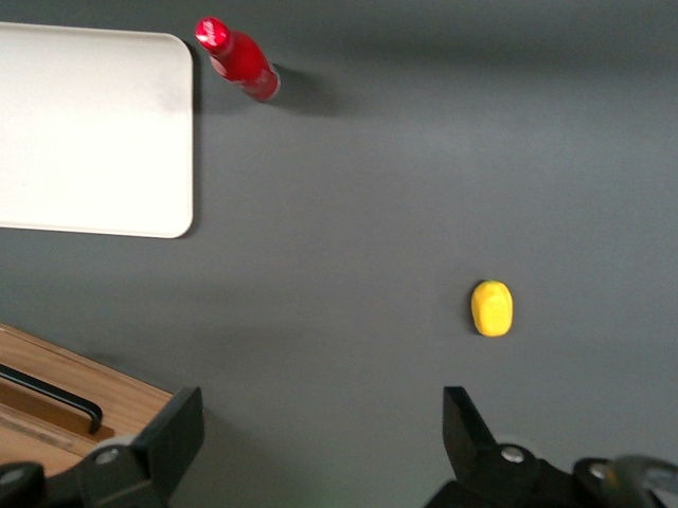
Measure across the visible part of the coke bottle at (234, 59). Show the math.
True size ~ 5.0 cm
Endpoints: (220, 74), (253, 41)
Apparent size = sqrt((253 - 220)**2 + (74 - 41)**2) = 47 px
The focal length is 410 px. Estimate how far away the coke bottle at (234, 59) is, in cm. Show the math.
Depth = focal length * true size / apparent size = 410 * 5.0 / 47 = 43.6 cm
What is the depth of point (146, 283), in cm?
58.7
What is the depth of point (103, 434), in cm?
49.5
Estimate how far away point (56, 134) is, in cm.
55.3
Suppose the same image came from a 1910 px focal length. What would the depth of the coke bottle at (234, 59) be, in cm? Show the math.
Depth = focal length * true size / apparent size = 1910 * 5.0 / 47 = 203.2 cm
